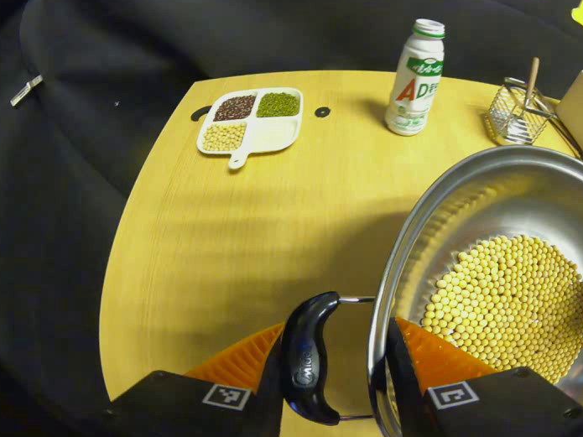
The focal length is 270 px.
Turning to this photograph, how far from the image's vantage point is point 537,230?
0.571 feet

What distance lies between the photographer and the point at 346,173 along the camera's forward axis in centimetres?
34.9

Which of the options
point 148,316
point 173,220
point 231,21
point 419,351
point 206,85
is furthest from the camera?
point 206,85

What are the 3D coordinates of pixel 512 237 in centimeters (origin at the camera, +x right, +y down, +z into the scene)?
(19.8, 2.4, 18.4)

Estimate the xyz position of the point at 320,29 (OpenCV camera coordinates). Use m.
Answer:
(0.040, -0.447, 0.431)

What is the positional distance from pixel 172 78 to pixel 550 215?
74.8 cm

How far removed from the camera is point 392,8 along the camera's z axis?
362 millimetres

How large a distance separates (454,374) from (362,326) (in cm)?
18.4

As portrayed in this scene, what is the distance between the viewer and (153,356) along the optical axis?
0.25 m

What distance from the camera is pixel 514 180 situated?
15.5cm

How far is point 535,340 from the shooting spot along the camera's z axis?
0.13 m

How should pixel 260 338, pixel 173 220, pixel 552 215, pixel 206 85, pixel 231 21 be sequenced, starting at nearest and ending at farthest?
pixel 260 338 < pixel 552 215 < pixel 173 220 < pixel 231 21 < pixel 206 85

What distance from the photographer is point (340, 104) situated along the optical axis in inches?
16.78

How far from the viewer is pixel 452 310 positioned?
167mm

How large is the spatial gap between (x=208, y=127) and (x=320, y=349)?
15.74 inches

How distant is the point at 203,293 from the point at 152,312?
78 mm

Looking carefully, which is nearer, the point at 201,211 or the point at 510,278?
the point at 510,278

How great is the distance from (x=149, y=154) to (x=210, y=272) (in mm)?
272

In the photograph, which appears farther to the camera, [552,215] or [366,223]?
[366,223]

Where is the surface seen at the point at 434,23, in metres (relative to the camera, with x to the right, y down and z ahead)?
(0.159, -0.266, 0.205)

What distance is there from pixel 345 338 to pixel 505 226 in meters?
0.20

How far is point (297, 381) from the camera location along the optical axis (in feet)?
0.32
